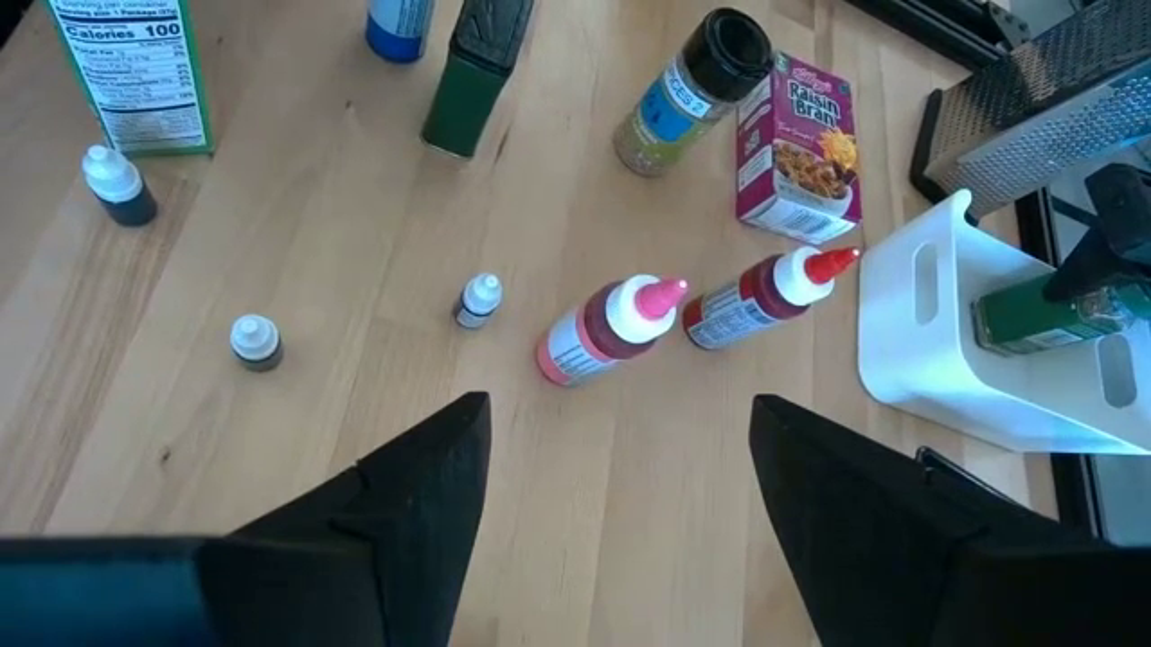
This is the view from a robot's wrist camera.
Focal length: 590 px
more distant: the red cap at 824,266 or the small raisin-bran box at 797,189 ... the small raisin-bran box
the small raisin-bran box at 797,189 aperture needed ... 82 mm
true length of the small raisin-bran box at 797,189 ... 130 mm
